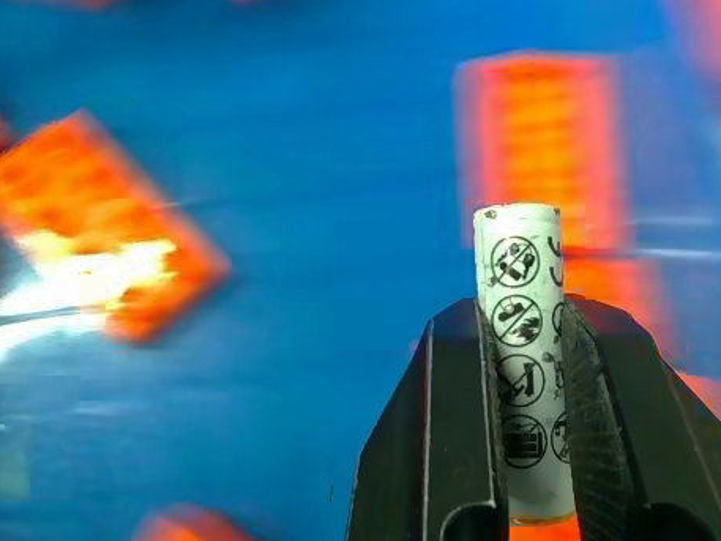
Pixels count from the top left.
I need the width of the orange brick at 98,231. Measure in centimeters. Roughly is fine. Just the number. 4
